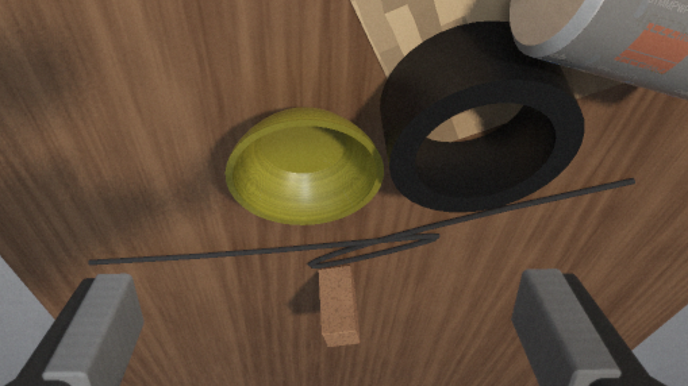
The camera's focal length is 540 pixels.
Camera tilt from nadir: 51 deg
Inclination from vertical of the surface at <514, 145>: 0 deg
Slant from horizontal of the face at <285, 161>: 0 deg
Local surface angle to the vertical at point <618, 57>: 72 deg
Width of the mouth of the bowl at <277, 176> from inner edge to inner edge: 8.9 cm
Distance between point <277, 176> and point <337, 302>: 14.5 cm
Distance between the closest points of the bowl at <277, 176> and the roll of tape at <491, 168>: 0.4 cm
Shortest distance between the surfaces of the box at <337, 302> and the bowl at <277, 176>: 11.4 cm
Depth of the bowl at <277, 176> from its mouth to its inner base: 2.9 cm
